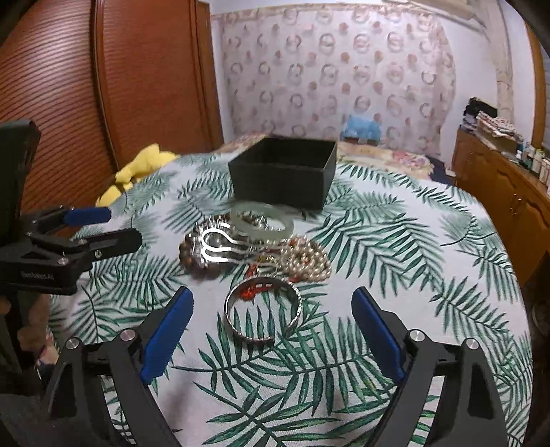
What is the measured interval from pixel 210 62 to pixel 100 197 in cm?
202.0

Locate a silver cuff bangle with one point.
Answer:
(263, 314)

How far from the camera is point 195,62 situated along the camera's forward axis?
3.489ft

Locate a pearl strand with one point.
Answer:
[311, 258]

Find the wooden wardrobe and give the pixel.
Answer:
(60, 98)

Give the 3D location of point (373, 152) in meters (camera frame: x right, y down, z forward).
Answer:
(0.631, -0.458, 1.253)

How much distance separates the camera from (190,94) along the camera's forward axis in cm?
113.0

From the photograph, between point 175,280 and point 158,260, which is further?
point 158,260

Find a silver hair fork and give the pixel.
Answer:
(217, 246)

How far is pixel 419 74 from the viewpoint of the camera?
1.290m

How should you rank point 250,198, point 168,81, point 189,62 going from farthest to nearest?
point 189,62, point 168,81, point 250,198

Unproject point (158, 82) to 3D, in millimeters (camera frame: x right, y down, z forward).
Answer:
(-624, -769, 881)

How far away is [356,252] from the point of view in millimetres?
213

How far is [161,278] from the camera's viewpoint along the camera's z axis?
204 millimetres

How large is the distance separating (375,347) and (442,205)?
0.299 meters

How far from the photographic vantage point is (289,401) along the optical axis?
110 mm

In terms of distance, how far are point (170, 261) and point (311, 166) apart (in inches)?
10.39

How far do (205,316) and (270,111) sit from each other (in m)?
2.279

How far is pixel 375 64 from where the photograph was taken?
144.0cm

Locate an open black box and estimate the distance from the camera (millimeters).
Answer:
(284, 171), 256 millimeters

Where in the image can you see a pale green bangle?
[262,220]

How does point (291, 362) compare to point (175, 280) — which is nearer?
point (291, 362)

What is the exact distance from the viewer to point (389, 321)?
7.7 centimetres
